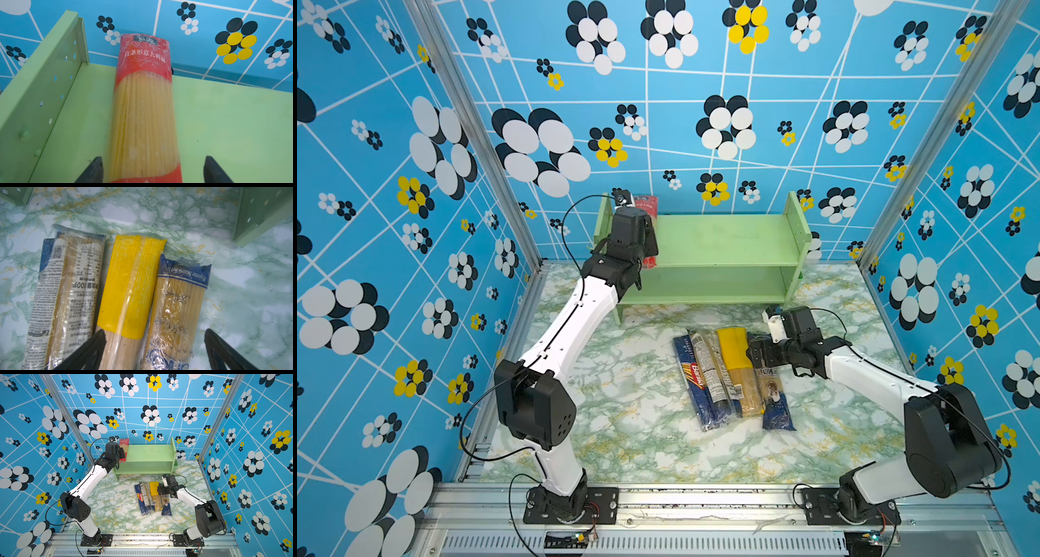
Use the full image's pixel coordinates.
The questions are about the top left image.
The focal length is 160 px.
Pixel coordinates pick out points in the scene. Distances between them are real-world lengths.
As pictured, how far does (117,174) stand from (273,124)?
227mm

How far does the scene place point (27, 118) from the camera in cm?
13.7

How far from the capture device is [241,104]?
0.810ft

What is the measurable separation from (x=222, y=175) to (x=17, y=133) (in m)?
0.14

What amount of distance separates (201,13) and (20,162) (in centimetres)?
33.7

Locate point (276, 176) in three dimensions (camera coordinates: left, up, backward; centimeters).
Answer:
(-14.7, -8.9, -19.2)

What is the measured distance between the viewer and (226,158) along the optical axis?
19.6 centimetres

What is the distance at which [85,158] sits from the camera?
0.18m

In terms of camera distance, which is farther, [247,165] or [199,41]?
[199,41]

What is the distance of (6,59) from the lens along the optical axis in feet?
1.40

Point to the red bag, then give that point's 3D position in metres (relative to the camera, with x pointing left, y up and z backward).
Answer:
(143, 112), at (0.001, -0.019, -0.176)

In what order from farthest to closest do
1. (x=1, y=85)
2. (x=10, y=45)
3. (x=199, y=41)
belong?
(x=1, y=85)
(x=10, y=45)
(x=199, y=41)

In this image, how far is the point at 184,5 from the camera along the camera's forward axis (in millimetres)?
302

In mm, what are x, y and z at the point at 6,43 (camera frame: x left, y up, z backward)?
(330, 107, -390)

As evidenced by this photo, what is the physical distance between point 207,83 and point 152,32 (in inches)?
6.51

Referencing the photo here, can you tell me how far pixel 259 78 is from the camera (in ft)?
1.43

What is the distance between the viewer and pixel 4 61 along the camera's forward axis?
0.43 m

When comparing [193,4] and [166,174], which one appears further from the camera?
[193,4]
